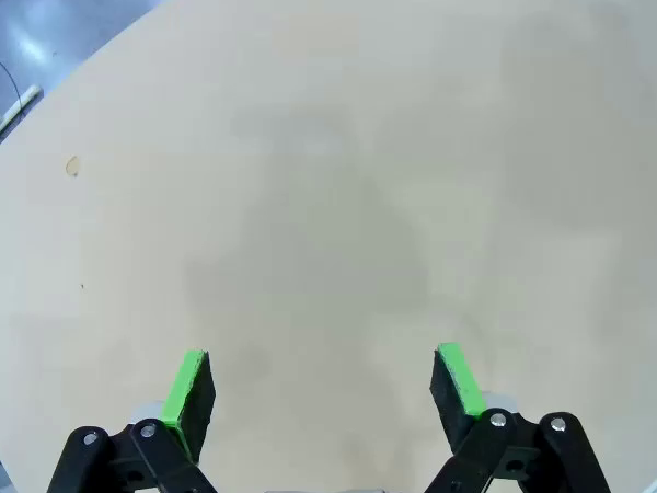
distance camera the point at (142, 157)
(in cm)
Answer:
About 27.9 cm
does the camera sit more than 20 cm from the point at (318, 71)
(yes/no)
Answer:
Yes
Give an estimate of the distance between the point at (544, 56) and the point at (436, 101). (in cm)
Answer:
About 10.7 cm
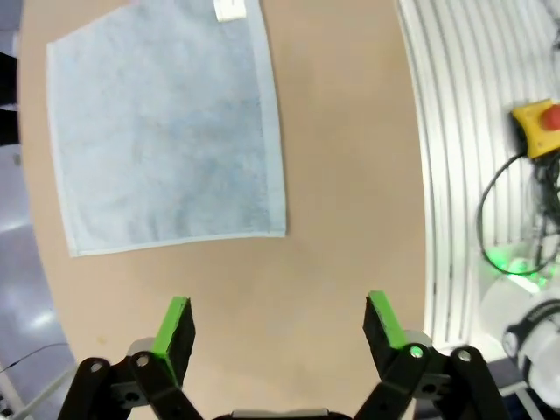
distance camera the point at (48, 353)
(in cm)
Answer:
About 177.2 cm
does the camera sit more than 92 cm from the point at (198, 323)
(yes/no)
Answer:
No
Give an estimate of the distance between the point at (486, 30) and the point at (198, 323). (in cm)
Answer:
About 64.7 cm
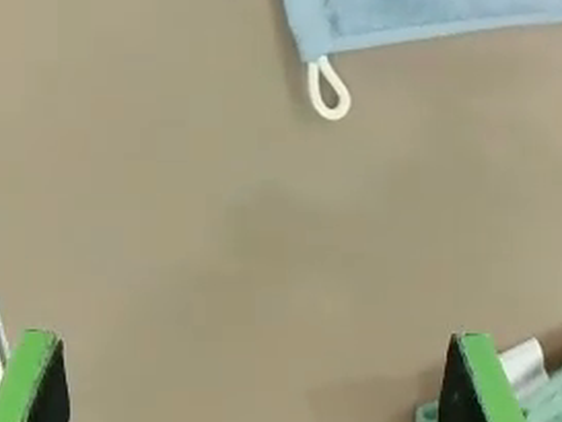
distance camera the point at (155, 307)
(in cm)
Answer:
About 37.1 cm
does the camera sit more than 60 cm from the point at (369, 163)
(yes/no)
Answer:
No
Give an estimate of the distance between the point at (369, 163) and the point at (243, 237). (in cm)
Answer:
About 7.2 cm
